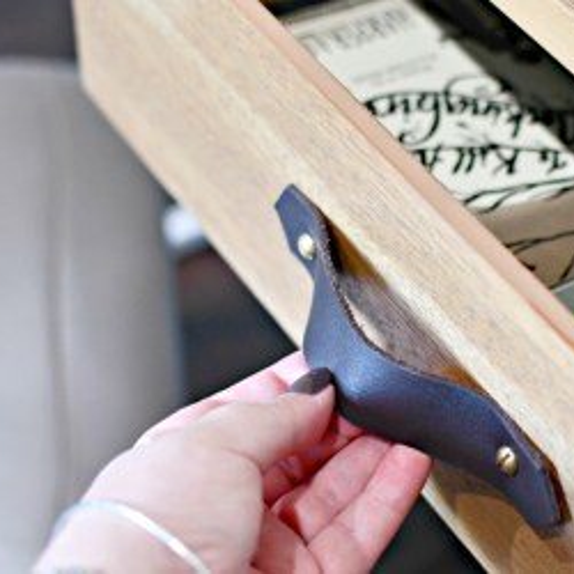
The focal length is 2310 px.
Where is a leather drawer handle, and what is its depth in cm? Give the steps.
Position in the image: (409, 389)
Edge pixels: (276, 203), (547, 526)
Apparent size = sqrt((547 - 276)^2 + (526 - 203)^2) = 422 px
Real size: about 15.5 cm
Distance from the camera = focal length * real size / apparent size = 2310 * 15.5 / 422 = 84.8 cm
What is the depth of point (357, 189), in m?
0.841
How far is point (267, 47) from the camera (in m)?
0.857
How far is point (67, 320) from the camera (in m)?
1.103
